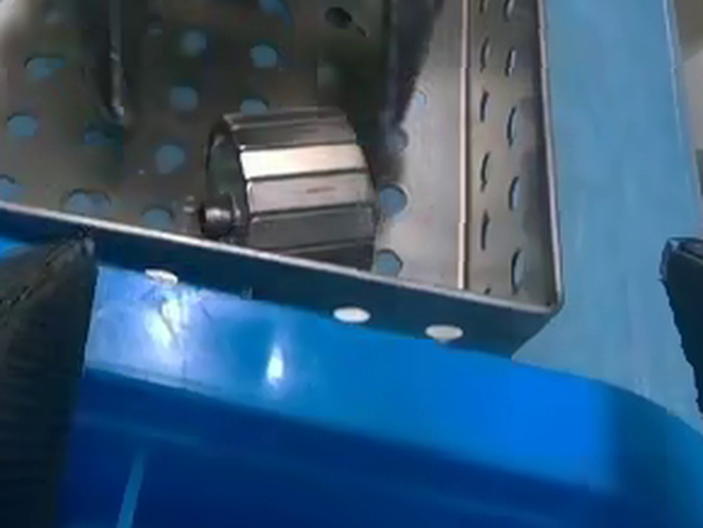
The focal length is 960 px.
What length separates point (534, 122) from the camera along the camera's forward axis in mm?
175

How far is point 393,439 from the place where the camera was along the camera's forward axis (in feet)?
0.355

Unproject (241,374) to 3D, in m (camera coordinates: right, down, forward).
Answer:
(-0.012, 0.012, 0.107)

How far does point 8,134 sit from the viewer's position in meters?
0.180

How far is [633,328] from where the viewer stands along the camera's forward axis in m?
0.183

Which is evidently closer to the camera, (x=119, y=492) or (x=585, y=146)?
(x=119, y=492)

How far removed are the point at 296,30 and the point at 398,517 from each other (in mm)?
122

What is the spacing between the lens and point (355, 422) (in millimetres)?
107

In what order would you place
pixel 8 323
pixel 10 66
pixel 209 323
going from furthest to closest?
pixel 10 66
pixel 209 323
pixel 8 323

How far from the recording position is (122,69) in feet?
0.574

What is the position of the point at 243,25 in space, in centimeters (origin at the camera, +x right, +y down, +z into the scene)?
(-2.4, -5.3, 20.7)

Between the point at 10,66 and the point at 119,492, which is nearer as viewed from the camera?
the point at 119,492

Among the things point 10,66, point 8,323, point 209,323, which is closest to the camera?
point 8,323

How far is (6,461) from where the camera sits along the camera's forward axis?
7.4 centimetres

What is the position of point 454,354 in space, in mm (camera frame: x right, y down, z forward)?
(12, 10, 113)

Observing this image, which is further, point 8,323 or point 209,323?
point 209,323

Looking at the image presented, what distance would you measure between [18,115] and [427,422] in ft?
0.377

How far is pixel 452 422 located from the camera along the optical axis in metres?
0.109

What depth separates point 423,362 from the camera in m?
0.111

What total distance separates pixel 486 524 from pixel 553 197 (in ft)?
0.190

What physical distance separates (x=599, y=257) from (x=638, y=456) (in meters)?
0.080

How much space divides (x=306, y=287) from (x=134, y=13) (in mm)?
70

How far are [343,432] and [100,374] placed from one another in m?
0.027
